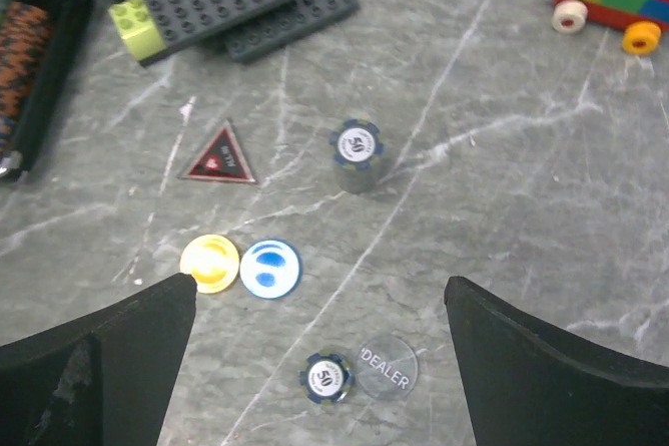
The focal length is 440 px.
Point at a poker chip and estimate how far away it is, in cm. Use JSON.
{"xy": [324, 373], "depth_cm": 33.6}
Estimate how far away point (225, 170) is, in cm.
38.5
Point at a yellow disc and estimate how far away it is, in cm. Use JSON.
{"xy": [209, 261], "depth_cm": 36.7}
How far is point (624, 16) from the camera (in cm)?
38.3
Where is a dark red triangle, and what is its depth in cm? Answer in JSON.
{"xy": [221, 165], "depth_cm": 38.6}
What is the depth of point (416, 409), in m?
0.339
